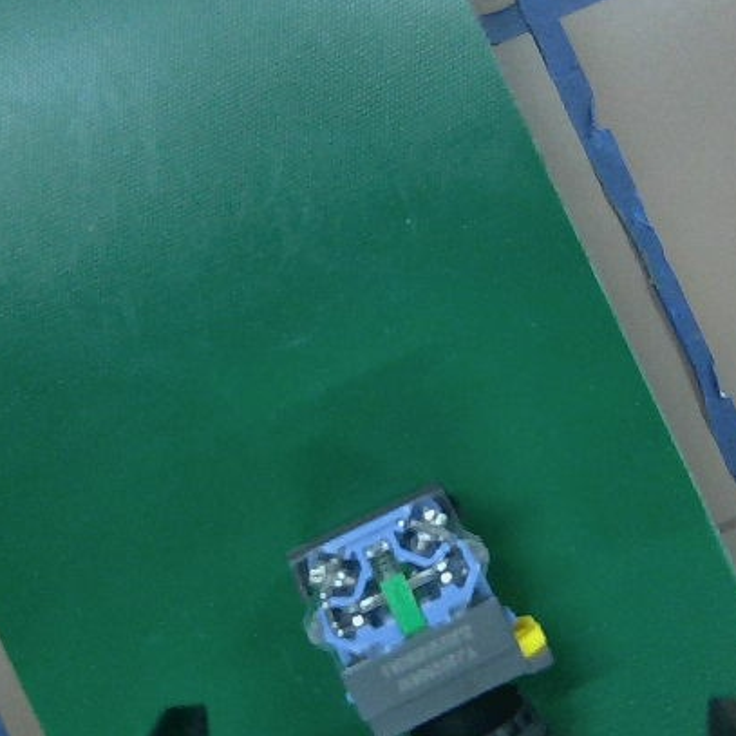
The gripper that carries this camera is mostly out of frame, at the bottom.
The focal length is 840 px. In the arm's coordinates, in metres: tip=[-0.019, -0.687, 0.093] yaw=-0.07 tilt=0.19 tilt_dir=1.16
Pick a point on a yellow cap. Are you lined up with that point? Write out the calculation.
Yellow cap: pixel (528, 635)
Where the gripper would land: (452, 722)
Gap right in the picture ≈ 0.016 m
Gap up in the picture ≈ 0.015 m
Picture right, in the arm's axes = (cos(yaw), sin(yaw)) = (cos(-0.07), sin(-0.07)) = (0.998, -0.070)
Picture up, in the arm's axes = (-sin(yaw), cos(yaw)) = (0.070, 0.998)
Move = gap right × picture right + gap up × picture up = 0.016 × (0.998, -0.070) + 0.015 × (0.070, 0.998) = (0.017, 0.014) m
Target = tip + move = (-0.019, -0.687) + (0.017, 0.014) = (-0.002, -0.673) m
Distance to move = √(0.017² + 0.014²) = 0.022 m
Lined up (within 0.02 m)? 0.022 ≥ 0.02, so no
